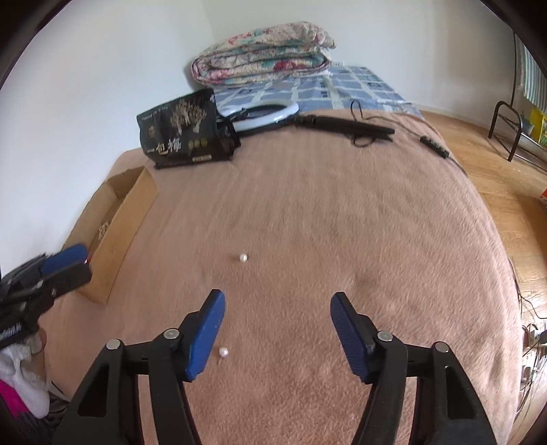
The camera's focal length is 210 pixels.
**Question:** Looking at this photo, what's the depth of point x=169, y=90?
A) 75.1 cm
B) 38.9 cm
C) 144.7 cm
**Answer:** A

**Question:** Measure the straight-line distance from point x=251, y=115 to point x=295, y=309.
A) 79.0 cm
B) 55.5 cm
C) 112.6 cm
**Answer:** B

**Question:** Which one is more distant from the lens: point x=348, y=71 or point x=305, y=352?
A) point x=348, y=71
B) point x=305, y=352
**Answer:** A

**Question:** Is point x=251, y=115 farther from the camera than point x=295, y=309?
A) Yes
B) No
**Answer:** A

